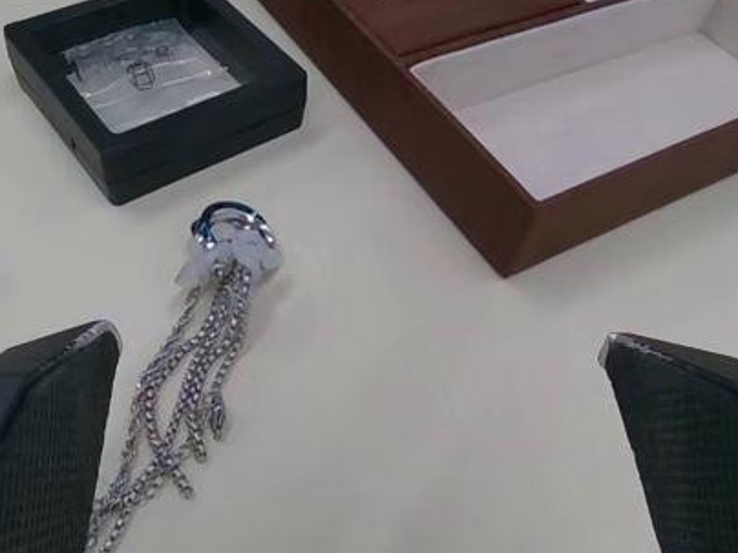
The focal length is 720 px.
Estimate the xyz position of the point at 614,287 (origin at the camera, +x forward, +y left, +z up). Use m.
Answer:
(0.202, -0.067, -0.003)

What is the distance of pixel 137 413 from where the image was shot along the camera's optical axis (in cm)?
15.8

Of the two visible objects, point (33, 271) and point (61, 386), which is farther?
point (33, 271)

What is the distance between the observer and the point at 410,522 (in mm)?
151

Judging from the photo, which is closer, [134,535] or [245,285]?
[134,535]

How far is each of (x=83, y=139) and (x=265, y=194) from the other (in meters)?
0.053

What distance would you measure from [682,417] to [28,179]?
181 mm

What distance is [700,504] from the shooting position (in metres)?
0.082

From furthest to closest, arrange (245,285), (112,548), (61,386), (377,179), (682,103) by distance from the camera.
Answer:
(682,103)
(377,179)
(245,285)
(112,548)
(61,386)

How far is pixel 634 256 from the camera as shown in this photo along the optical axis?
21.1 centimetres

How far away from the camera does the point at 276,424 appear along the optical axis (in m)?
0.161

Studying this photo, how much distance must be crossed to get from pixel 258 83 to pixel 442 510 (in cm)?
13.2

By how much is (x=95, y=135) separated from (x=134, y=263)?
0.037 m

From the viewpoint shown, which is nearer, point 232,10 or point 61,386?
point 61,386

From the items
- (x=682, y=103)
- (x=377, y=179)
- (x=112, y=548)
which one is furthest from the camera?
(x=682, y=103)

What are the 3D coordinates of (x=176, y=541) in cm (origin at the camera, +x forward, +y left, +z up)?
(14.2, 4.0, -5.5)

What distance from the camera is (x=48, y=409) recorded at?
2.89 inches

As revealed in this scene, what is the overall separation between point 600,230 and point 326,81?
0.102 metres

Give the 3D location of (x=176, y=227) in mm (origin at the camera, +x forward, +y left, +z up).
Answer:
(195, 54, 13)

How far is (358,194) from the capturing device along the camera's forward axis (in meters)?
0.211

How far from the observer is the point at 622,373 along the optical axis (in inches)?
3.97

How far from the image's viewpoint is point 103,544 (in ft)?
0.458

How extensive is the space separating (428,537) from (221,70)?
15.6cm
